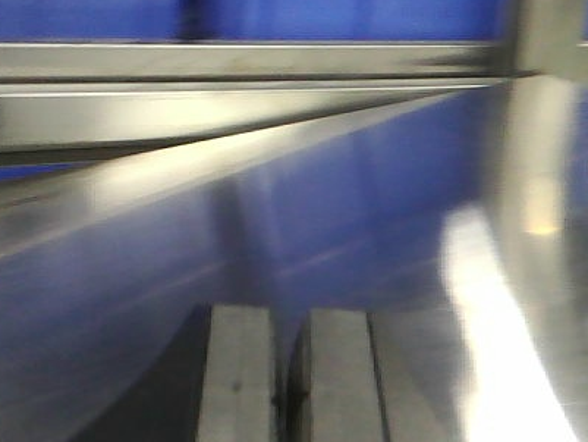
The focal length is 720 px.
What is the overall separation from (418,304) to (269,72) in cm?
30.5

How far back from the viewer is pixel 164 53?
58.4 centimetres

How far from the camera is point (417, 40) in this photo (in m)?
0.71

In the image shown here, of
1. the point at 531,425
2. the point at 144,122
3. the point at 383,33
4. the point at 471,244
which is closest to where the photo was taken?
the point at 531,425

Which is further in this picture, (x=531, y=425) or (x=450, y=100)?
(x=450, y=100)

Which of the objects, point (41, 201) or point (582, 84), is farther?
point (582, 84)

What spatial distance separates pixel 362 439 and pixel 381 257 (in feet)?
1.15

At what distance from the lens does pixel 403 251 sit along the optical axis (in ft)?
1.43

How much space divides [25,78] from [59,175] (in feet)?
0.28

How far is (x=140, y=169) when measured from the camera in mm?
546

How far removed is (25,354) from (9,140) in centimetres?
25.3

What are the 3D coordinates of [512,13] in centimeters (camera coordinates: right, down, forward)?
(21.2, -20.1, 71.0)

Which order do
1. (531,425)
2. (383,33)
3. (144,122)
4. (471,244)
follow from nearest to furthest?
1. (531,425)
2. (471,244)
3. (144,122)
4. (383,33)

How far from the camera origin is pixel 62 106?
0.55 meters

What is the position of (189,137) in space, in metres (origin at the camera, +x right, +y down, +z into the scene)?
(-0.086, -0.069, 0.595)

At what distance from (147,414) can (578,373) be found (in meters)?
0.30

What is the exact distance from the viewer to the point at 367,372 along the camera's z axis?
0.10m

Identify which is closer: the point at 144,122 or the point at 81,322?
the point at 81,322

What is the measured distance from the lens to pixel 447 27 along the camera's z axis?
728 mm

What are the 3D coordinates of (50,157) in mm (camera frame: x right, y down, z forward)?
(-195, -51, 573)

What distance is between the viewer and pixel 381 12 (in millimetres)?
691

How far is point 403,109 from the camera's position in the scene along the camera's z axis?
66.0 cm

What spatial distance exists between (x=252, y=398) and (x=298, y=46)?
586 mm
